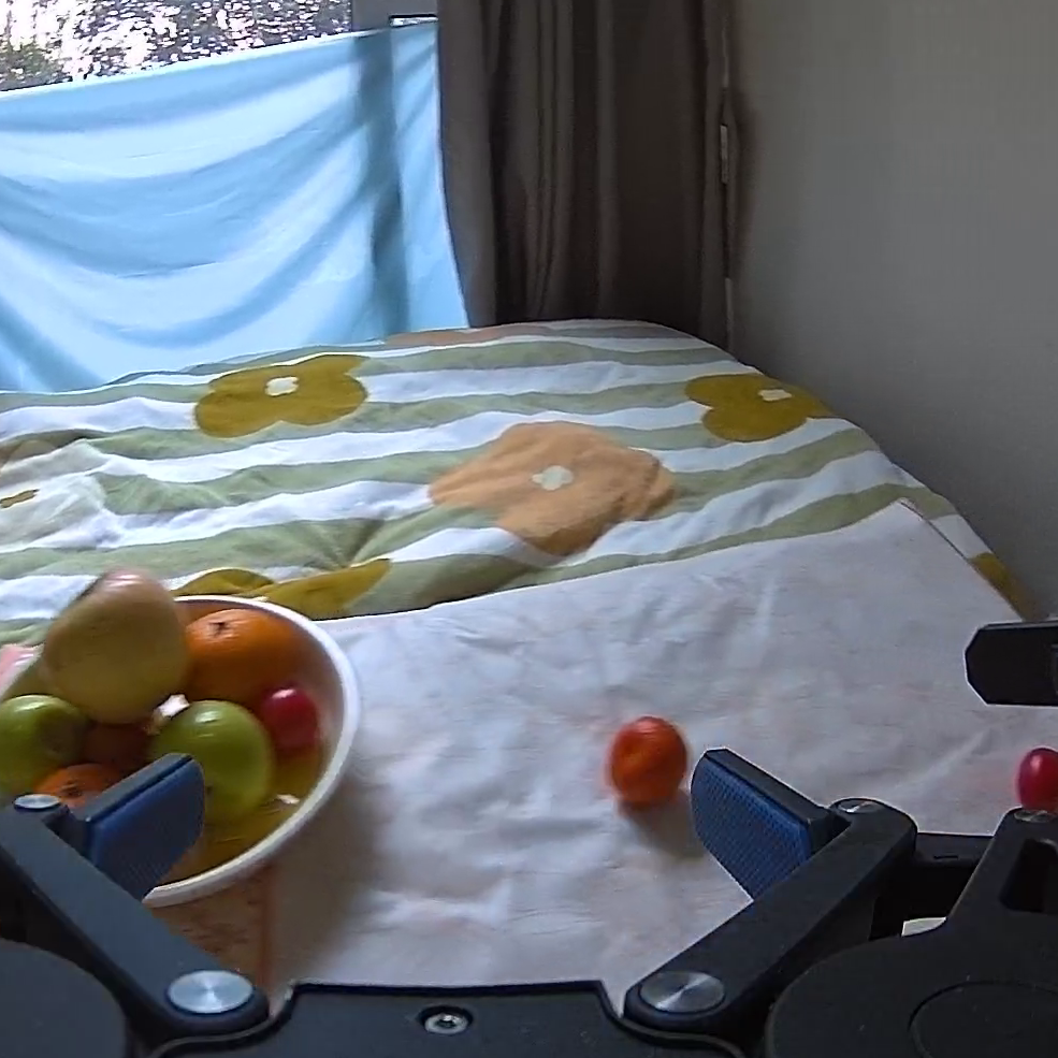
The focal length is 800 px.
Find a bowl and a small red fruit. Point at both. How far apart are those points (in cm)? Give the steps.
Bowl: pixel (329, 679), depth ≈ 38.7 cm
Small red fruit: pixel (287, 713), depth ≈ 36.4 cm
Difference in the image plane ≈ 2.1 cm
Depth difference = 38.7 - 36.4 = 2.3 cm
Distance = sqrt(difference in the image plane^2 + depth difference^2) = sqrt(2.1^2 + 2.3^2) = 3.1 cm
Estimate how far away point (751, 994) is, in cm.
6.1
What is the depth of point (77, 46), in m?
1.20
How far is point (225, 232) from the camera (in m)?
1.47
